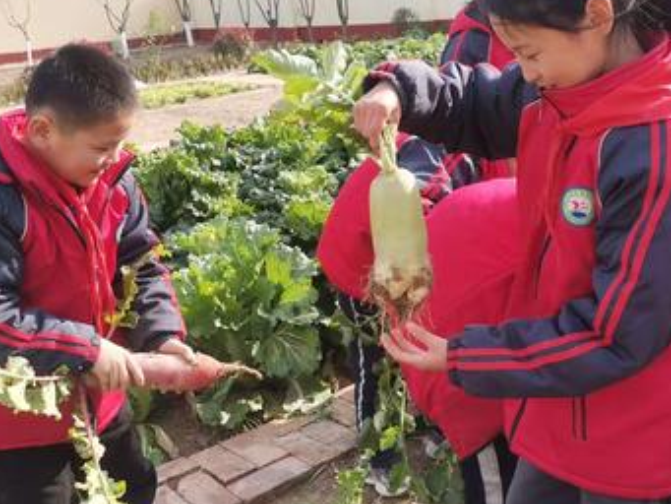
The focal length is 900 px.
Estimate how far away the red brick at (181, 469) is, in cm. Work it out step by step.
Opposite edges: (158, 476), (197, 460)
Actual size ≈ 16.3 cm
Size in pixels = √((197 - 158)² + (476 - 460)²) = 42 px
Depth = focal length × actual size / size in pixels = 900 × 16.3 / 42 = 349.3 cm
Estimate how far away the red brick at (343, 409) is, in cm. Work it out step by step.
Opposite edges: (349, 386), (353, 428)
Actual size ≈ 17.7 cm
Size in pixels = √((353 - 349)² + (428 - 386)²) = 42 px
Depth = focal length × actual size / size in pixels = 900 × 17.7 / 42 = 379.3 cm
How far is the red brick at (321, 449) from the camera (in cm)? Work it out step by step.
Opposite edges: (281, 439), (352, 446)
Actual size ≈ 27.3 cm
Size in pixels = √((352 - 281)² + (446 - 439)²) = 71 px
Depth = focal length × actual size / size in pixels = 900 × 27.3 / 71 = 346.1 cm
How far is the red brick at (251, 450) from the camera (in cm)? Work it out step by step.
Opposite edges: (222, 442), (288, 453)
Actual size ≈ 26.0 cm
Size in pixels = √((288 - 222)² + (453 - 442)²) = 67 px
Depth = focal length × actual size / size in pixels = 900 × 26.0 / 67 = 349.3 cm
